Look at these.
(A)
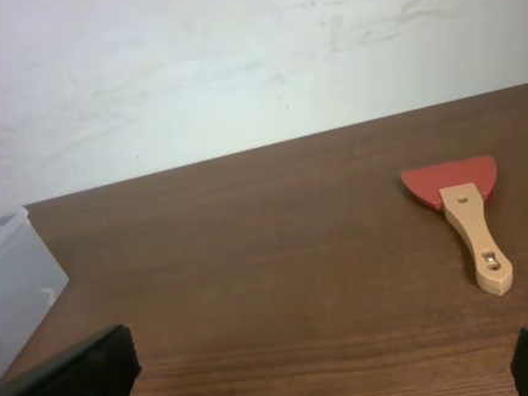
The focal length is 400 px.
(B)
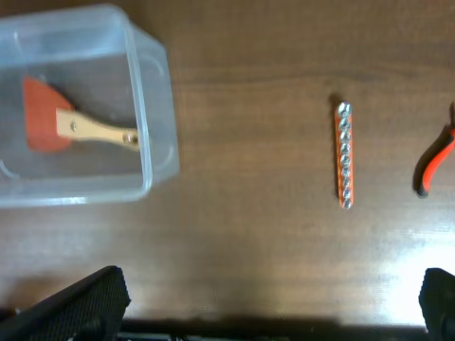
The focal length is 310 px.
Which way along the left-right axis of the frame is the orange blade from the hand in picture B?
left

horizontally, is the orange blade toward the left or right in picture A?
right

